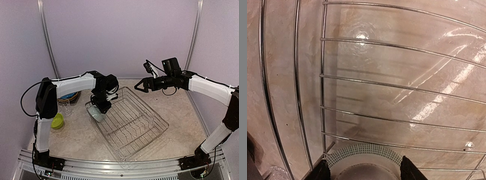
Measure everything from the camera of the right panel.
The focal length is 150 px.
Q: Estimate depth: the pale-blue bowl @ (364, 176). Give it in cm.
A: 8.2 cm.
Q: Of pixel (441, 179) and pixel (386, 167), which lies nearer to the camera?
A: Pixel (386, 167).
Q: Not the pixel distance, the real one: how far is the pale-blue bowl @ (364, 176) from pixel (326, 104), in cm?
A: 9.5 cm.
